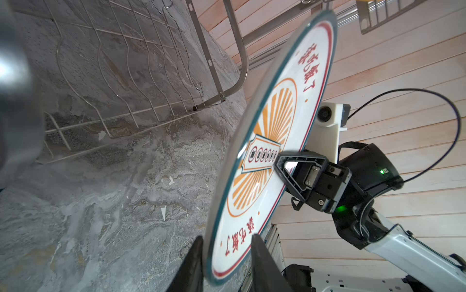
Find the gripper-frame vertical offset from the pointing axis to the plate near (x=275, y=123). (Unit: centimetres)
up: 4.9
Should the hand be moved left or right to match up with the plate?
right
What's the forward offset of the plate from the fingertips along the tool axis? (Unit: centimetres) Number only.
5.5
